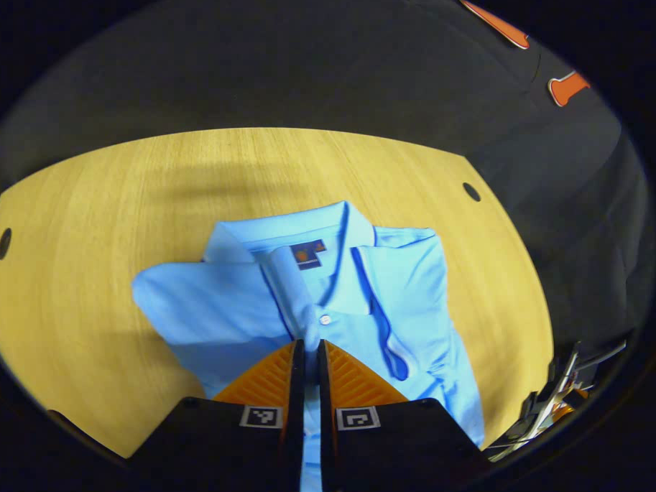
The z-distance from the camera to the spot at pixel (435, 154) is seventeen inches.
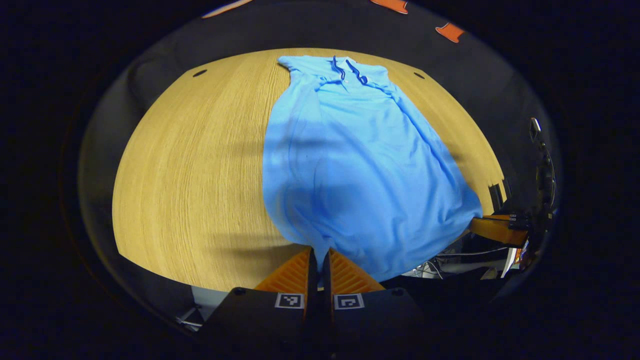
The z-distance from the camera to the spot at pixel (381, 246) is seven inches.
